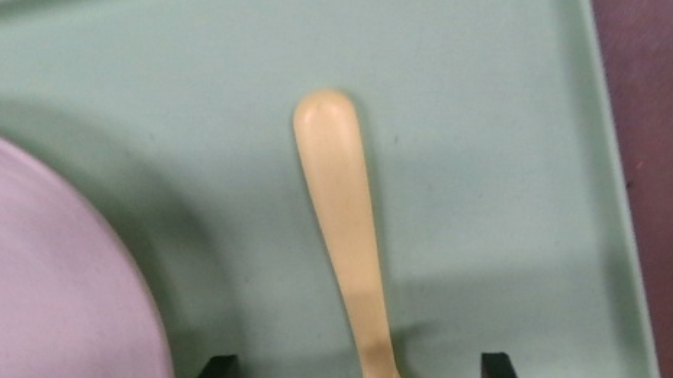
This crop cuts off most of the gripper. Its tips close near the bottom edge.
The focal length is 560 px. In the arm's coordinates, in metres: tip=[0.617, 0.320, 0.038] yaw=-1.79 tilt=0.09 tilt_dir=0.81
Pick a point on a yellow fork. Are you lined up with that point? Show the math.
Yellow fork: at (361, 292)
Spot straight below the gripper: (372, 337)
Error right in the image ≈ -0.003 m
Error up in the image ≈ 0.016 m
Image right, in the arm's axes = (cos(yaw), sin(yaw)) = (cos(-1.79), sin(-1.79)) = (-0.217, -0.976)
Image up, in the arm's axes = (-sin(yaw), cos(yaw)) = (0.976, -0.217)
Move = error right × image right + error up × image up = -0.003 × (-0.217, -0.976) + 0.016 × (0.976, -0.217) = (0.016, -0.001) m
Target = tip + move = (0.617, 0.320) + (0.016, -0.001) = (0.633, 0.319) m
Distance to move = √(0.016² + (-0.001)²) = 0.016 m
Lined up (within 0.02 m)? 0.016 < 0.02, so yes
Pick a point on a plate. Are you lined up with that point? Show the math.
Plate: at (19, 316)
Spot straight below the gripper: (372, 337)
Error right in the image ≈ -0.129 m
Error up in the image ≈ 0.006 m
Image right, in the arm's axes = (cos(yaw), sin(yaw)) = (cos(-1.79), sin(-1.79)) = (-0.217, -0.976)
Image up, in the arm's axes = (-sin(yaw), cos(yaw)) = (0.976, -0.217)
Move = error right × image right + error up × image up = -0.129 × (-0.217, -0.976) + 0.006 × (0.976, -0.217) = (0.034, 0.125) m
Target = tip + move = (0.617, 0.320) + (0.034, 0.125) = (0.651, 0.445) m
Distance to move = √(0.034² + 0.125²) = 0.130 m
Lined up (within 0.02 m)? 0.130 ≥ 0.02, so no
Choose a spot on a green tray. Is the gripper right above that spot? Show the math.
Green tray: at (496, 84)
Spot straight below the gripper: (372, 337)
Error right in the image ≈ 0.043 m
Error up in the image ≈ 0.086 m
Image right, in the arm's axes = (cos(yaw), sin(yaw)) = (cos(-1.79), sin(-1.79)) = (-0.217, -0.976)
Image up, in the arm's axes = (-sin(yaw), cos(yaw)) = (0.976, -0.217)
Move = error right × image right + error up × image up = 0.043 × (-0.217, -0.976) + 0.086 × (0.976, -0.217) = (0.075, -0.061) m
Target = tip + move = (0.617, 0.320) + (0.075, -0.061) = (0.692, 0.259) m
Distance to move = √(0.075² + (-0.061)²) = 0.097 m
Lined up (within 0.02 m)? 0.097 ≥ 0.02, so no
